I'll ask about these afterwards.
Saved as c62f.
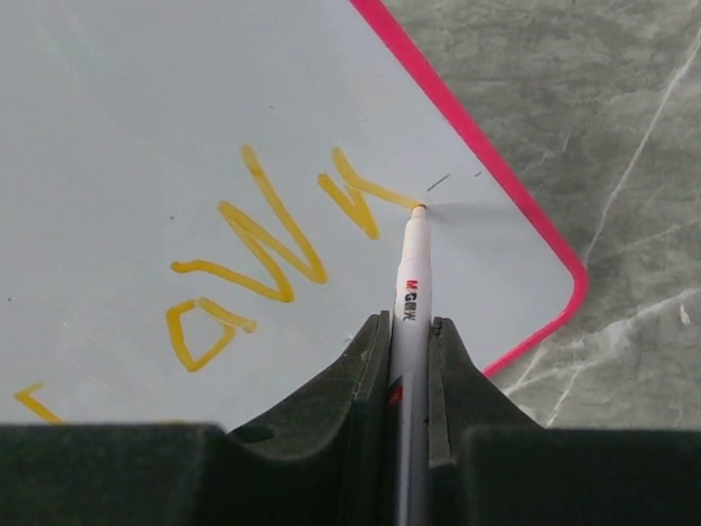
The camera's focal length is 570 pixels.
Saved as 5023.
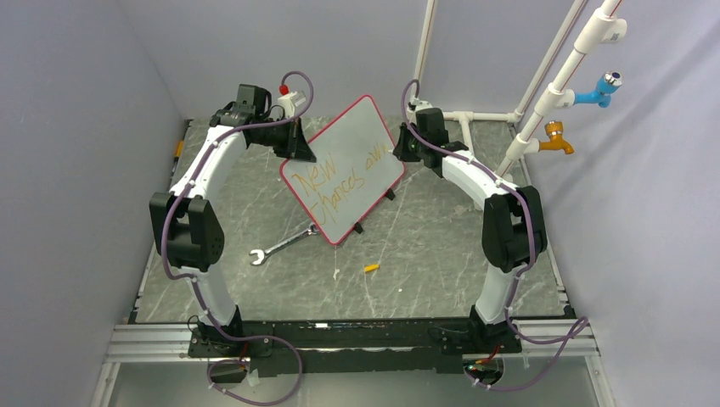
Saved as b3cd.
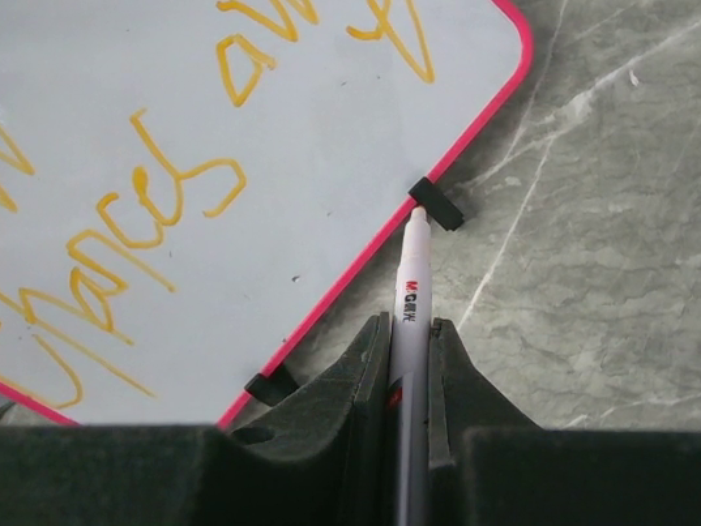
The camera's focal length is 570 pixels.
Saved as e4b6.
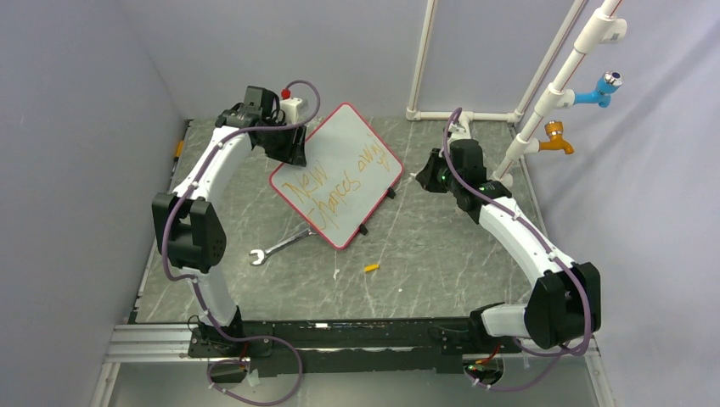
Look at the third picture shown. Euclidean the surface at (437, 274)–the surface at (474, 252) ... 2.6 cm
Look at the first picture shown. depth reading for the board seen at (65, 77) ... 14.3 cm
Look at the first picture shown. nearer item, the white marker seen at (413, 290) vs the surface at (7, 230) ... The white marker seen at (413, 290)
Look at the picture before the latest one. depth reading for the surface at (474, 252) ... 32.1 cm
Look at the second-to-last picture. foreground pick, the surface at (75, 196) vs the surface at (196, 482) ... The surface at (196, 482)
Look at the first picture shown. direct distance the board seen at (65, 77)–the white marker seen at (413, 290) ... 9.6 cm
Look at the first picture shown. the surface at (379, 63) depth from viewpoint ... 14.8 cm
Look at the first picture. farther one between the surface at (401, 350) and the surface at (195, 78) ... The surface at (195, 78)
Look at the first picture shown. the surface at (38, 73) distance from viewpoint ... 14.2 cm
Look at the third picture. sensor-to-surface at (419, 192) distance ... 29.9 cm
